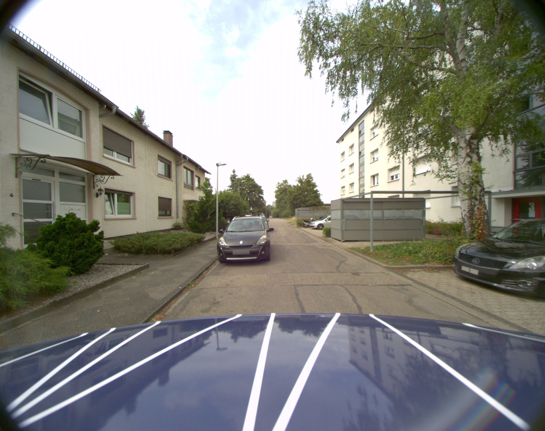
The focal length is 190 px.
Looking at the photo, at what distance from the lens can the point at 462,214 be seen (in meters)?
6.41

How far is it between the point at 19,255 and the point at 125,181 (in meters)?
7.45

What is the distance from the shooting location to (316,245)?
10.4 m

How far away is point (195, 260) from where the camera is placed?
688 cm

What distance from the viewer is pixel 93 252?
4.07 metres

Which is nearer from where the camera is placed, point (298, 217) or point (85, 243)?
point (85, 243)

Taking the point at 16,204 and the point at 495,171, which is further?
the point at 495,171

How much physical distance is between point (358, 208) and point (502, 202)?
736 cm

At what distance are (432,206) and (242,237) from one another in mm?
15077

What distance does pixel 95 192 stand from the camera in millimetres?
7276

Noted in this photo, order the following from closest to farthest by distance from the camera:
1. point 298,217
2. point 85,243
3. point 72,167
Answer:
point 85,243 → point 72,167 → point 298,217

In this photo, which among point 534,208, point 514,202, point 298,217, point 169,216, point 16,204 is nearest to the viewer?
point 16,204

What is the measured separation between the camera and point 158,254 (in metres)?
6.20

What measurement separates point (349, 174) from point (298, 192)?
807 cm

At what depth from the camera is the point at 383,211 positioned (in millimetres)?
9974

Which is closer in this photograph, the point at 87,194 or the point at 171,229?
the point at 87,194

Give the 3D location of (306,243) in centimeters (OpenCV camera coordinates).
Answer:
(186, 146, 1096)

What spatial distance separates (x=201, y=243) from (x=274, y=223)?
70.6ft

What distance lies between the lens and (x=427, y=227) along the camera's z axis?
1245 cm

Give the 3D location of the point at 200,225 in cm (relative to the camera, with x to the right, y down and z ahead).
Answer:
(-469, 52, 1220)

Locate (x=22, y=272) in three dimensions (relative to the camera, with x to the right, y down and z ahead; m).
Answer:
(-3.60, 0.79, 2.75)

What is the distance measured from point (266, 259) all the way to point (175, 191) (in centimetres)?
1212

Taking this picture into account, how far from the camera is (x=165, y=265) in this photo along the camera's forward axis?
6.11 m
